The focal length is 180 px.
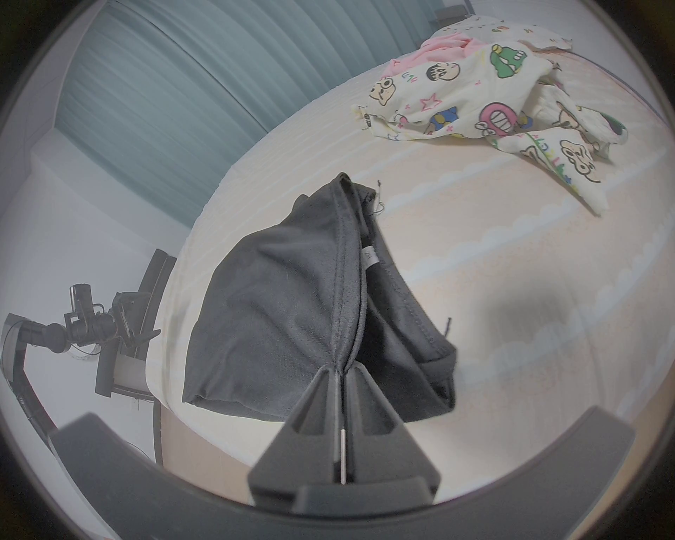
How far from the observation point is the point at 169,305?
1.579 ft

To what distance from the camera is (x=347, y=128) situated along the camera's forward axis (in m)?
0.317

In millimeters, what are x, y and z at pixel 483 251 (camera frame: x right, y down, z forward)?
(103, -13, 107)

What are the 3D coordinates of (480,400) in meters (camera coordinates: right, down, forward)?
(0.080, 0.072, 0.071)

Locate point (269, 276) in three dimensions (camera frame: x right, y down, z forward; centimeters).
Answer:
(-7.5, 0.7, 19.8)

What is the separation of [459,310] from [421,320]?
0.026m

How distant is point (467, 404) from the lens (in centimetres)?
7.4

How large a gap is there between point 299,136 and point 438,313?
60.2cm

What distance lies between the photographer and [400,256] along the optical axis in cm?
14.1

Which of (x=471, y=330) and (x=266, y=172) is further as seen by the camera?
(x=266, y=172)

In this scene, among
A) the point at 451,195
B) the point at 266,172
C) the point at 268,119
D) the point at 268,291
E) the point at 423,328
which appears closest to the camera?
the point at 423,328

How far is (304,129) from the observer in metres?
0.488

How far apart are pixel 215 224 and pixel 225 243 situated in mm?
217

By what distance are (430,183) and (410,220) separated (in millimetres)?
49

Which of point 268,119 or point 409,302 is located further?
point 268,119

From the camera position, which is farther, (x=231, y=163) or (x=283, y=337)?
(x=231, y=163)

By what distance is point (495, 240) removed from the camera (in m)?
0.104

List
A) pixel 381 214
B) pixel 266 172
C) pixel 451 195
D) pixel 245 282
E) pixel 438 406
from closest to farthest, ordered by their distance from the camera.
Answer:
pixel 438 406 < pixel 451 195 < pixel 381 214 < pixel 245 282 < pixel 266 172

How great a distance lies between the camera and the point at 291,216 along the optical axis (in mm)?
211

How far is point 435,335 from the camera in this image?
0.099 m

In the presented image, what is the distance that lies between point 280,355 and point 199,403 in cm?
18.6

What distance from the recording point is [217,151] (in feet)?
4.066

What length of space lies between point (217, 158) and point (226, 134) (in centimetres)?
25.6
